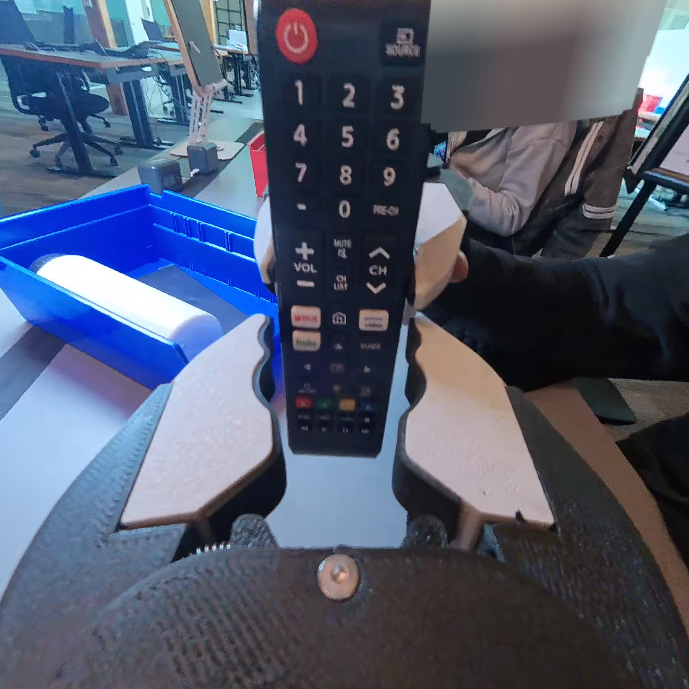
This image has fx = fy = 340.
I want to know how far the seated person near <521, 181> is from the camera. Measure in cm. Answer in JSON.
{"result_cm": 90.9}
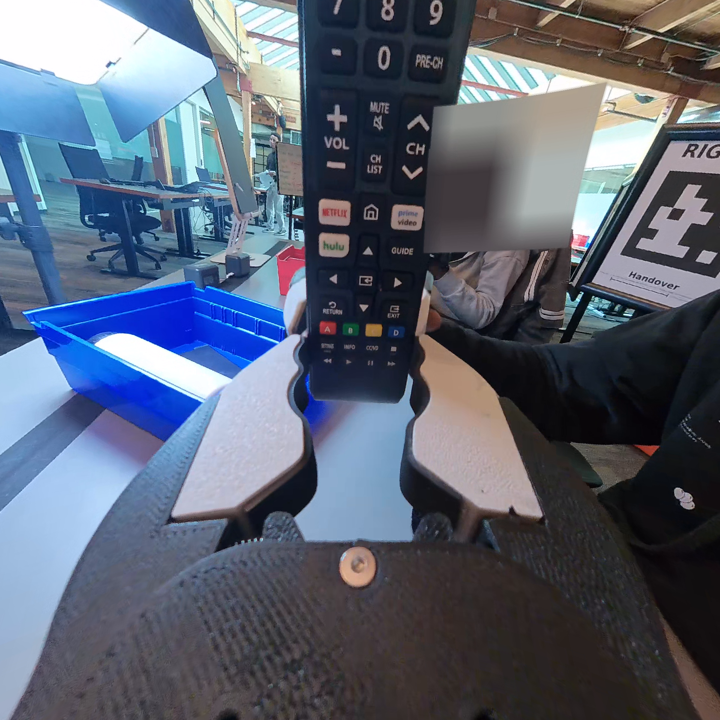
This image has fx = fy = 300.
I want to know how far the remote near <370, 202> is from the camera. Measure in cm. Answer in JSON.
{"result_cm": 9.6}
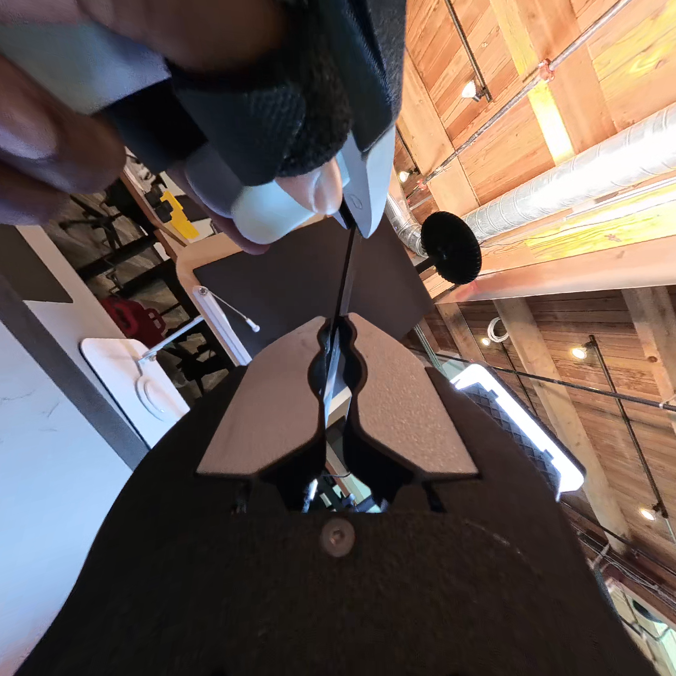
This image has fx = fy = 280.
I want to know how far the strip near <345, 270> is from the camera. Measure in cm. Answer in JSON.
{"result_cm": 14.0}
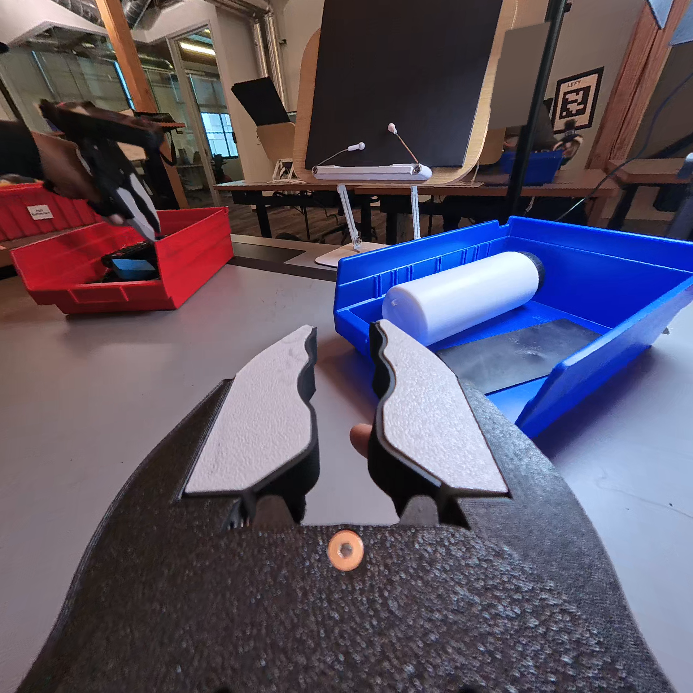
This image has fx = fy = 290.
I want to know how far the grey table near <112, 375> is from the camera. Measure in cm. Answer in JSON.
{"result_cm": 32.5}
